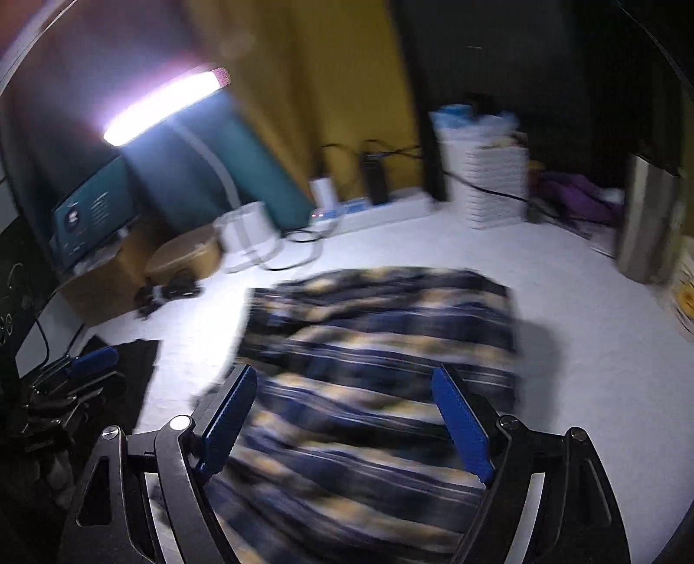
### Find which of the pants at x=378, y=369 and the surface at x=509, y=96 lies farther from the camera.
surface at x=509, y=96

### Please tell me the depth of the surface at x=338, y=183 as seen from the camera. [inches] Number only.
16.3

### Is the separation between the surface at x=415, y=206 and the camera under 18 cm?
Nope.

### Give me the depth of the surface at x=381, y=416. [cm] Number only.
15.0

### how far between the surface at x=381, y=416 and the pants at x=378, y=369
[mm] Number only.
32

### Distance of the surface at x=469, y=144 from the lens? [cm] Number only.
26.0

